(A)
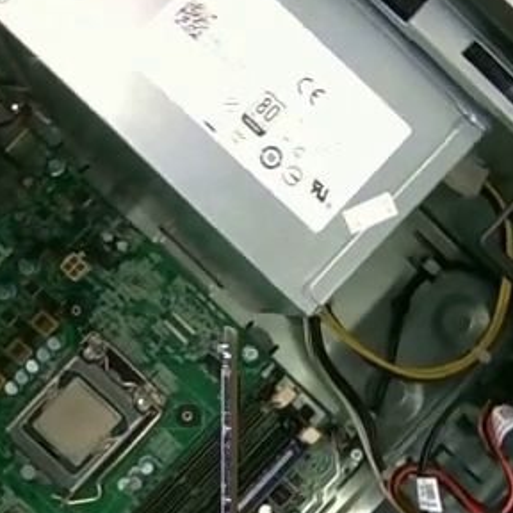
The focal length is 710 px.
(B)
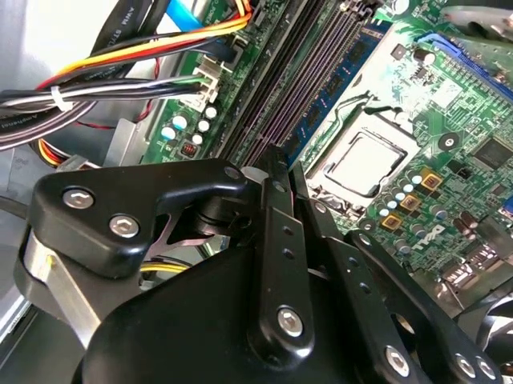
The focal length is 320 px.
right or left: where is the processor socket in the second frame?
Right

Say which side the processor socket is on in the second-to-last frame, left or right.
Left

